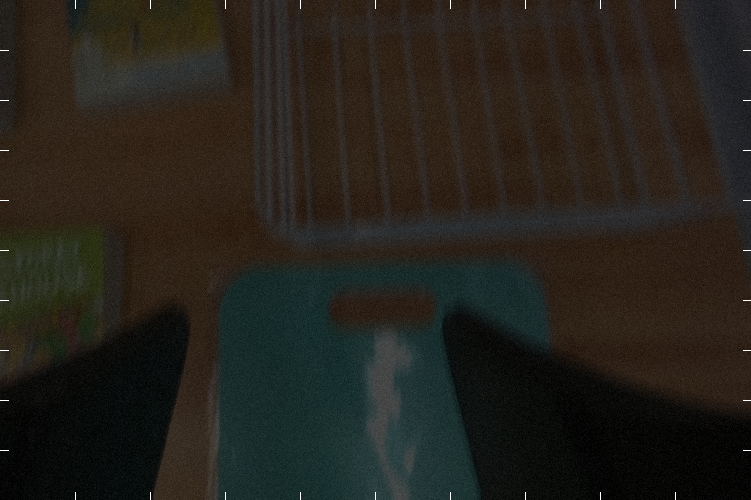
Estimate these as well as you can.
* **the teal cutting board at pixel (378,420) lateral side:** right
